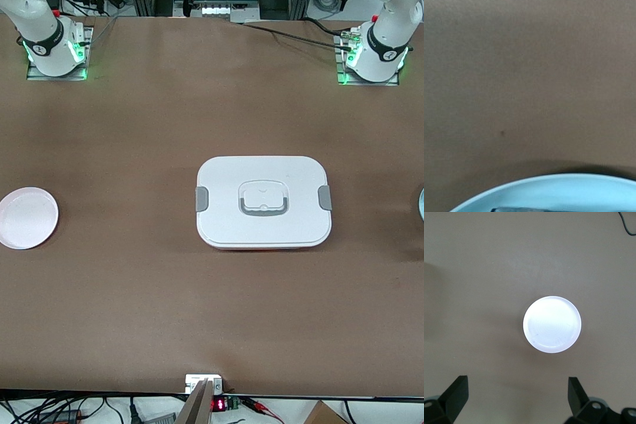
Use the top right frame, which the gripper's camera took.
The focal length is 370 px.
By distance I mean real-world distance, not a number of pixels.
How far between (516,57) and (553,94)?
2.3 centimetres

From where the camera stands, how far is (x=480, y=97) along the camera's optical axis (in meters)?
0.173

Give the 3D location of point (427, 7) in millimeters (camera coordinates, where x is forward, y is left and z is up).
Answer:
(170, 42, 41)

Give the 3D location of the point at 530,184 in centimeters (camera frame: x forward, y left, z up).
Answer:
(16.4, 0.0, -3.5)

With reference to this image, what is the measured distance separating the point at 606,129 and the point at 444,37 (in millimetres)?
82

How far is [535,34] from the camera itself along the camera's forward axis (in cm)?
16.3

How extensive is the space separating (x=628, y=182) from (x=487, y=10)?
9.4 centimetres

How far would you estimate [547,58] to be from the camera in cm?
16.4

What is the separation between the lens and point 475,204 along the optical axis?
6.59 inches

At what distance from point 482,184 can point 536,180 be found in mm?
35

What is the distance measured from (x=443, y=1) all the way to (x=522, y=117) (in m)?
0.059

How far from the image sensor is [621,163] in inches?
6.58

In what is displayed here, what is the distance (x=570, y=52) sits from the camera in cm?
16.1

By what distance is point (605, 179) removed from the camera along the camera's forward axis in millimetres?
153

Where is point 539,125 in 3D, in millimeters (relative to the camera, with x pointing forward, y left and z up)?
(171, -5, -9)

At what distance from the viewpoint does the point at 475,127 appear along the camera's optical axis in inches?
6.96

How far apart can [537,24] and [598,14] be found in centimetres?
2.7

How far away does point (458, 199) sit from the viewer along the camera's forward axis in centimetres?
18.7
